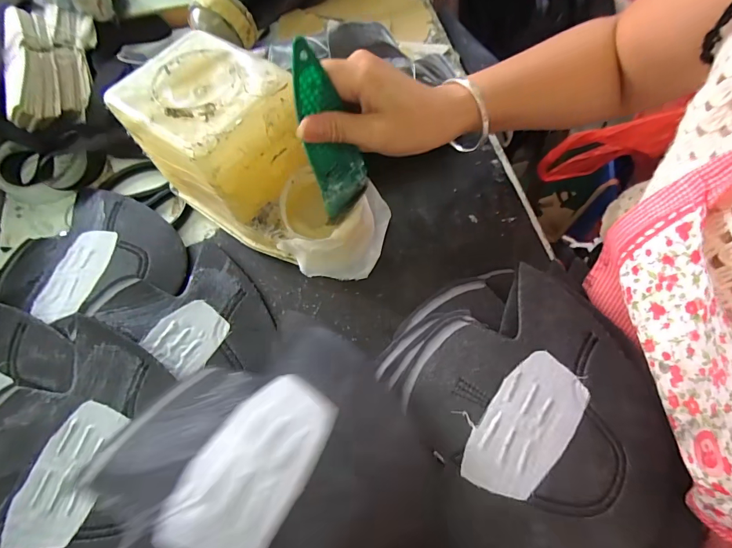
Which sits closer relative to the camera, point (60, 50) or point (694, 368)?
point (694, 368)

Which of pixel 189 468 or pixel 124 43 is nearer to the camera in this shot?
pixel 189 468

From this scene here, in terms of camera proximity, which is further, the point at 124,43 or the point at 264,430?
the point at 124,43

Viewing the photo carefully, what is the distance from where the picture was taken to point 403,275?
13.84 inches

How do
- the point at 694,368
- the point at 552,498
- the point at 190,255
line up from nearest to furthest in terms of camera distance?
the point at 694,368
the point at 552,498
the point at 190,255

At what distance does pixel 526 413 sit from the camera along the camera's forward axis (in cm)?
25.0

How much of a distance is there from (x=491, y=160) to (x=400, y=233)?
0.128 m

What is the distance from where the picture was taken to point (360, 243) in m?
0.338

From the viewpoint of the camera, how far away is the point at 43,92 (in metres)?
0.413

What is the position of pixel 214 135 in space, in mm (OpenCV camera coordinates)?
(-105, -97, 274)

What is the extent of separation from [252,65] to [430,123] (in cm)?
14.7

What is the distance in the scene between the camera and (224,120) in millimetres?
280

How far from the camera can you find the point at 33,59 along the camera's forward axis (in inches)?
16.62

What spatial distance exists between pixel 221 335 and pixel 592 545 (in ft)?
0.979

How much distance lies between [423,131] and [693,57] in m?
0.181

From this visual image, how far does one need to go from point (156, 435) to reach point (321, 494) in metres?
0.094

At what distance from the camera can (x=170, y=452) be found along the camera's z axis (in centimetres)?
20.9

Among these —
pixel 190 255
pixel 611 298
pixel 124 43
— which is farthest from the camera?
pixel 124 43

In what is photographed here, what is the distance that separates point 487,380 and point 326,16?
20.30 inches

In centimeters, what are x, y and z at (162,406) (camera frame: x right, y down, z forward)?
(-11.7, 7.6, 23.5)

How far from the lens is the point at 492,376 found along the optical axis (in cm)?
26.3

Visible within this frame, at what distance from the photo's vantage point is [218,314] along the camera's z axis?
0.346 metres

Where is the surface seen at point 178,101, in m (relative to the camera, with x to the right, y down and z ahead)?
(-0.140, -0.130, 0.297)
